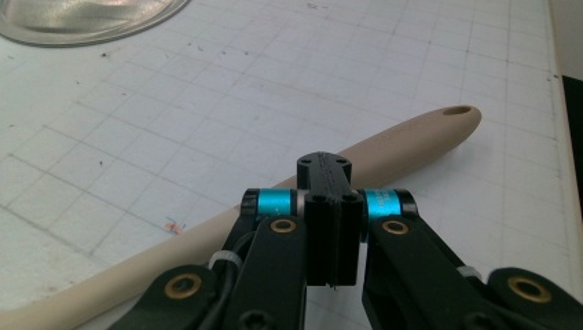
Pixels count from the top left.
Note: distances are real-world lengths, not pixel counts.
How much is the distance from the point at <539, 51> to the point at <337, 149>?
161 millimetres
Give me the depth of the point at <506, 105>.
162 millimetres
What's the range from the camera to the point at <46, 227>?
119 millimetres
